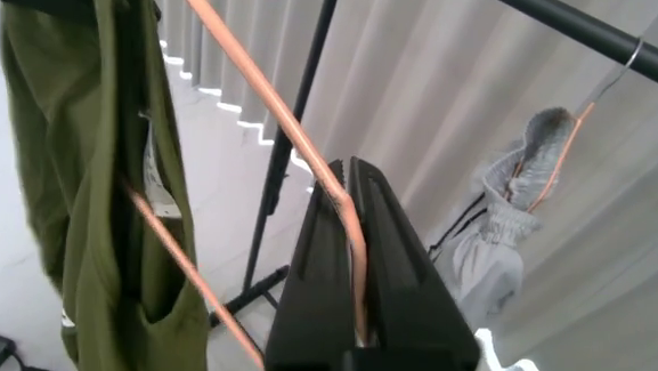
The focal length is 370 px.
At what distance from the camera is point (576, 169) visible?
3.278 ft

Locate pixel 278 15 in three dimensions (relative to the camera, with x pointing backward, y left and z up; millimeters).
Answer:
(-1476, 207, 692)

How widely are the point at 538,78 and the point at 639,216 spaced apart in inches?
16.66

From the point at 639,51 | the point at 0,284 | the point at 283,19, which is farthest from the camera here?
the point at 283,19

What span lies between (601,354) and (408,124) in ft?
3.06

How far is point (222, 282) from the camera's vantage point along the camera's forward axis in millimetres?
1272

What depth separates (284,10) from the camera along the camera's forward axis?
144.9 centimetres

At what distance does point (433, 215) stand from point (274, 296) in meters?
0.64

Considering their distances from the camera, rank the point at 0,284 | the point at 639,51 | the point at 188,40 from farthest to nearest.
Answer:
the point at 188,40
the point at 0,284
the point at 639,51

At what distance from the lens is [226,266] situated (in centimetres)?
131.7

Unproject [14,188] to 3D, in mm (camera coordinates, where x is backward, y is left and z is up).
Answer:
(-1253, 1128, -13)

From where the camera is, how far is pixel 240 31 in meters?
1.64

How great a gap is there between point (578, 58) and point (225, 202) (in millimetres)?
1267

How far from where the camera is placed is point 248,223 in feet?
4.86

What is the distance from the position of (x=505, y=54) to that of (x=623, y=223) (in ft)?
1.74

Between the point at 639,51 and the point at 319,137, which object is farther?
the point at 319,137

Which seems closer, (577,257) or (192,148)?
(577,257)

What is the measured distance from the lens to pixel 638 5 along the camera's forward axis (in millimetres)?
768

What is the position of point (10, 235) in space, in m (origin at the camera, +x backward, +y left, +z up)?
(-1.139, 1.035, -0.164)

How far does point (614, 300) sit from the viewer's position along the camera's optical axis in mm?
1065

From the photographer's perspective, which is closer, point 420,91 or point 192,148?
point 420,91

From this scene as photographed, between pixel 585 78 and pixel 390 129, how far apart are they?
60.5 centimetres

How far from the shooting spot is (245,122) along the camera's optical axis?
1.92 metres
